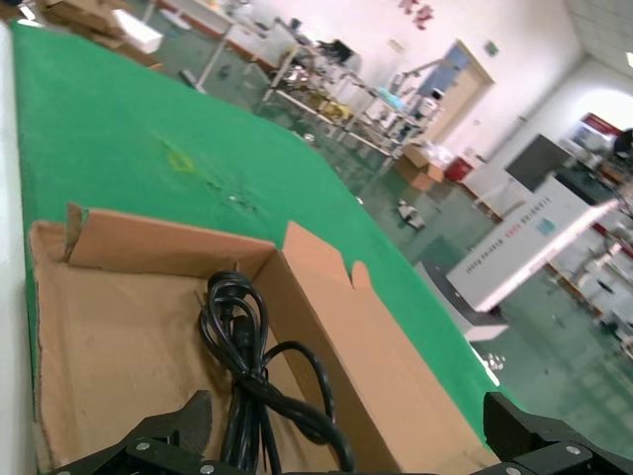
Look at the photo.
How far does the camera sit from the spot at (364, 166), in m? Around 4.586 m.
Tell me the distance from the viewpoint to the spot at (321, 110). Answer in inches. Around 182.3 in.
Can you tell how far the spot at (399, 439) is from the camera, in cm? Around 30.4 cm.
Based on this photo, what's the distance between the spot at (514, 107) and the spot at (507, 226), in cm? Around 540.6 cm.
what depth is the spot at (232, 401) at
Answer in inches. Around 10.3 in.
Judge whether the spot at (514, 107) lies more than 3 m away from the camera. Yes.
